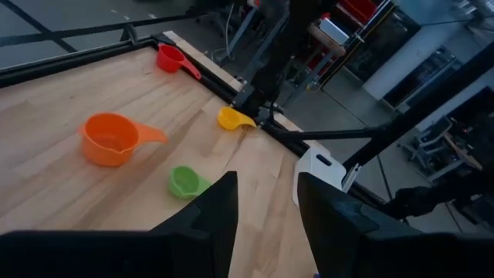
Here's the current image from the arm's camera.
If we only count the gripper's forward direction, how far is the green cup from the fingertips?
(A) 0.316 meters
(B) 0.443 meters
(A) 0.316 meters

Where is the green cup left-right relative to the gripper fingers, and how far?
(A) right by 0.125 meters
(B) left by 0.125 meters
(B) left by 0.125 meters

